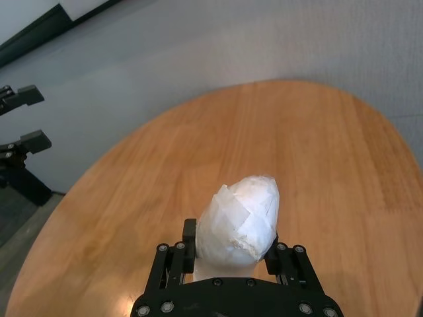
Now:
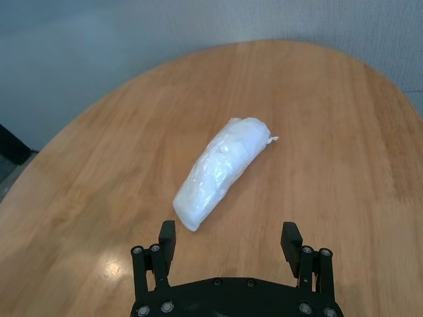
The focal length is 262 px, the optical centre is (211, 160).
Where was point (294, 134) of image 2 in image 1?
[295, 160]
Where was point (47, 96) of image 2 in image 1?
[71, 139]
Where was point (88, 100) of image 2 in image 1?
[108, 141]
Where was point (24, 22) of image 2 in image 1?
[55, 78]
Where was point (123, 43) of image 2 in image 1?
[141, 90]
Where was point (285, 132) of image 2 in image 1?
[287, 159]
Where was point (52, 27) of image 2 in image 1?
[79, 80]
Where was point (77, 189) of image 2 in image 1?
[105, 221]
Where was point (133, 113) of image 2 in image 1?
[152, 150]
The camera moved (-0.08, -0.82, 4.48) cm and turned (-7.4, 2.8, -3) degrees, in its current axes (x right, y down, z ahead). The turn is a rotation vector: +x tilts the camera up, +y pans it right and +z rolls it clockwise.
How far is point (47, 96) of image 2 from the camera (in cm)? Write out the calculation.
In image 1: (71, 139)
Lens distortion: small
With the camera's turn undone = (71, 139) rotated by (7.4, -2.8, 3) degrees = (53, 95)
Disparity in x = 53 - 47 = 6 px, too small to triangulate
Estimated depth ≈ 113.5 cm
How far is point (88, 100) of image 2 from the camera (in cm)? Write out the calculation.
In image 1: (108, 141)
Lens distortion: small
With the camera's turn undone = (108, 141) rotated by (7.4, -2.8, 3) degrees = (93, 100)
Disparity in x = 93 - 88 = 5 px, too small to triangulate
Estimated depth ≈ 98.5 cm
